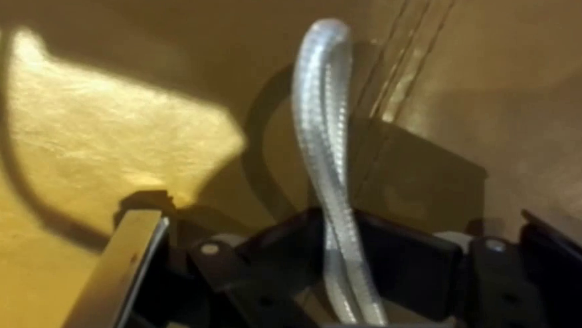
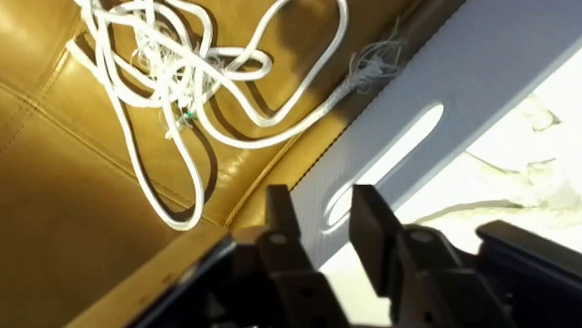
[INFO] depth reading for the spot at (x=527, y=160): 396 mm
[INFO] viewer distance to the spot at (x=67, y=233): 372 mm
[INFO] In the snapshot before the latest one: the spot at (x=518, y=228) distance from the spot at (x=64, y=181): 137 mm
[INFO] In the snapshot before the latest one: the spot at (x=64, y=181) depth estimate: 138 mm
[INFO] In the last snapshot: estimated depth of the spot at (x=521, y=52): 242 mm
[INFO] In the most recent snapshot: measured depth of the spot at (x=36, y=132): 410 mm
